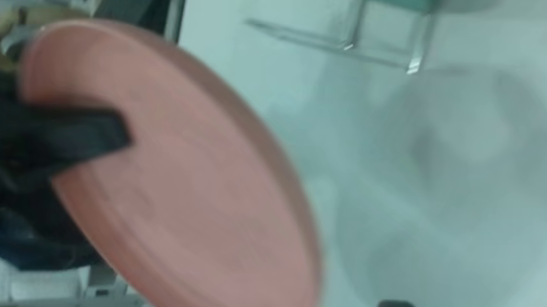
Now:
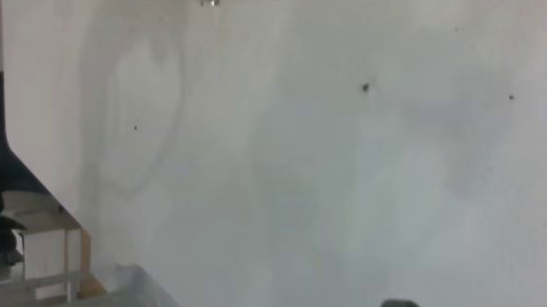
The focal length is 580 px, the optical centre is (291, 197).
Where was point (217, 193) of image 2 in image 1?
[380, 265]
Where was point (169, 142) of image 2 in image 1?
[332, 202]
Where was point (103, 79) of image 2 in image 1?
[269, 128]
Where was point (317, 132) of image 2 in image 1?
[521, 227]
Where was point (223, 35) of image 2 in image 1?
[416, 108]
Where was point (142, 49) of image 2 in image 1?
[318, 106]
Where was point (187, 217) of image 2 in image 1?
[339, 281]
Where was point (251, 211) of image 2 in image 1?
[418, 293]
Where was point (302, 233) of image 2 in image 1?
out of view
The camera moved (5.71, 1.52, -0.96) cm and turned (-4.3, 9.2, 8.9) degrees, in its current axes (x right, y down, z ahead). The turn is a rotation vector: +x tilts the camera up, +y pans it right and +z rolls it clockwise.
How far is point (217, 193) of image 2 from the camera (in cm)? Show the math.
Same point in image 1: (380, 265)
Lens distortion: small
Corrected for the turn = (380, 265) rotated by (4.3, -9.2, -8.9) degrees = (292, 214)
Disparity in x = 292 − 217 = 75 px
Pixels from centre = 292 − 291 = 1 px
Depth = (focal length × move right − pixels from centre × move ahead) ÷ disparity = (580 × 5.71 − 1 × (-0.96)) ÷ 75 = (3311.8 − (-0.96)) ÷ 75 = 3312.76 ÷ 75 = 44.2 cm
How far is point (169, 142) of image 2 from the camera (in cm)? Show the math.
Same point in image 1: (332, 202)
Lens distortion: small
Corrected for the turn = (332, 202) rotated by (4.3, -9.2, -8.9) degrees = (236, 159)
Disparity in x = 236 − 169 = 67 px
Pixels from centre = 236 − 291 = -55 px
Depth = (focal length × move right − pixels from centre × move ahead) ÷ disparity = (580 × 5.71 − (-55) × (-0.96)) ÷ 67 = (3311.8 − 52.8) ÷ 67 = 3259 ÷ 67 = 48.6 cm
